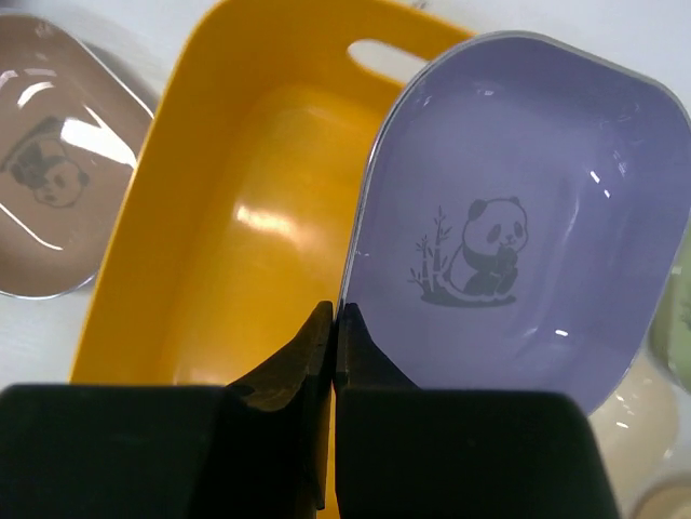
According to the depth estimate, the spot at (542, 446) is 30 millimeters from the camera.
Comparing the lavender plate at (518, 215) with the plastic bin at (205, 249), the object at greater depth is the plastic bin.
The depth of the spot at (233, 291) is 292 millimeters.
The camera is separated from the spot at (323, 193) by 292 millimeters.
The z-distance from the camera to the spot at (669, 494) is 365 millimeters.
